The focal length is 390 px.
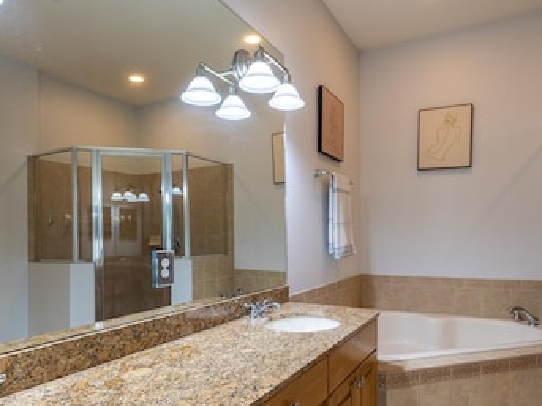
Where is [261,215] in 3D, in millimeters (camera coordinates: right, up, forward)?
(-49, -72, 1980)

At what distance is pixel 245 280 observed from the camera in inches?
73.2

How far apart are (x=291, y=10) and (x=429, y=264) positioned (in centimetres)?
206

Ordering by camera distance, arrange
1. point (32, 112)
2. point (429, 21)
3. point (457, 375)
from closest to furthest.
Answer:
point (32, 112) → point (457, 375) → point (429, 21)

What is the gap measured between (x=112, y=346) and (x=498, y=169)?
282 centimetres

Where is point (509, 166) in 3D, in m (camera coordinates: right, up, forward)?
(1.72, 0.25, 2.85)

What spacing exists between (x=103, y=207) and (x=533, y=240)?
283cm

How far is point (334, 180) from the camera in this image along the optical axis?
2.57 m

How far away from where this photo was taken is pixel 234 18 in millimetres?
1796

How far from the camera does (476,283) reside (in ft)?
9.42

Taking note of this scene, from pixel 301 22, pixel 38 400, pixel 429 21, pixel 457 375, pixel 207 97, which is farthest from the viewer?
pixel 429 21

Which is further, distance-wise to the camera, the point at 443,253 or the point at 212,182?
the point at 443,253

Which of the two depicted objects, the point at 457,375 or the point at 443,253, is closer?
the point at 457,375

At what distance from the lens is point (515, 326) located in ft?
8.52

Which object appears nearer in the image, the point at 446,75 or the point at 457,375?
the point at 457,375

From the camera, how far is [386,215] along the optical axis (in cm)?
320

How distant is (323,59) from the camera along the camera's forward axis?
268cm

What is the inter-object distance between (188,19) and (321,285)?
5.52 feet

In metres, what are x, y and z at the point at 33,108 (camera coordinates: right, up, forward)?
(-0.63, 0.25, 1.06)

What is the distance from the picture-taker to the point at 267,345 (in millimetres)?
1305

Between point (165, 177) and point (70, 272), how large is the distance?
486 mm

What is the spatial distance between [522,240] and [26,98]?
304cm

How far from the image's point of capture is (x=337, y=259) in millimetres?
2754
